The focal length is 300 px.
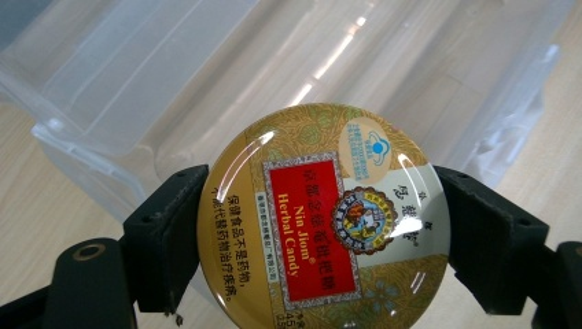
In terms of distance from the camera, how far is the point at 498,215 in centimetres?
6.8

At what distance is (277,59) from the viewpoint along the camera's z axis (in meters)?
0.262

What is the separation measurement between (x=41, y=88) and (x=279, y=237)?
31.2 cm

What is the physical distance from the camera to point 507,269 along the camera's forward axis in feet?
0.219

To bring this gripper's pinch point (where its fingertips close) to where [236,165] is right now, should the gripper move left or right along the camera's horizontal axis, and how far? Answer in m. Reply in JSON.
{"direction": "left", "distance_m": 0.024}

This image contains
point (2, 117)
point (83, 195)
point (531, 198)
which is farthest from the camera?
point (2, 117)

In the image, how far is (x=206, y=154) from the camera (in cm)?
24.8

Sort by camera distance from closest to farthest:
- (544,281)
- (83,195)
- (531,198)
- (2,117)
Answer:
(544,281) → (531,198) → (83,195) → (2,117)

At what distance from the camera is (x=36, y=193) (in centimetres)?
24.9

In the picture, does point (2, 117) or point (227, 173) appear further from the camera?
point (2, 117)

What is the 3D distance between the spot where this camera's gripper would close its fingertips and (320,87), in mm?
159

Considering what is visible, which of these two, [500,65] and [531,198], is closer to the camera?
[531,198]

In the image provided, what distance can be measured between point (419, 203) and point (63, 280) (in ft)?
0.263

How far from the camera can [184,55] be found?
269mm

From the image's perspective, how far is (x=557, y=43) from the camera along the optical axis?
0.248m

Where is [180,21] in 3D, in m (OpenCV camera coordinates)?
(-0.104, -0.135, 0.277)

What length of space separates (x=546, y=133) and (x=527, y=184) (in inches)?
1.78

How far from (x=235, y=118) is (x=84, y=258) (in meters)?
0.201

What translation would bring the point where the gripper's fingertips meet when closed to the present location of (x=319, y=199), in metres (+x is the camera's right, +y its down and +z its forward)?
(-0.002, 0.002, -0.036)

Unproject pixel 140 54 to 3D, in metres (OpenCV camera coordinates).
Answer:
(-0.138, -0.102, 0.272)

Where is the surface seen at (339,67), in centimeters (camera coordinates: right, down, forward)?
(4.2, -8.4, 25.7)

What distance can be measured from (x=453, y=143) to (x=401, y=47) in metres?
0.094

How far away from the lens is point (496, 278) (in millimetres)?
69

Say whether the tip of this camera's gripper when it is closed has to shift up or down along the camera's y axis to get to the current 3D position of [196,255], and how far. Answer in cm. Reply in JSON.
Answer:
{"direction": "down", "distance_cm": 1.8}

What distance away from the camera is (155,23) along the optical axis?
0.913ft

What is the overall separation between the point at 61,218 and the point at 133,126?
95 millimetres

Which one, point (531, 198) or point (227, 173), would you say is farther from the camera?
point (531, 198)
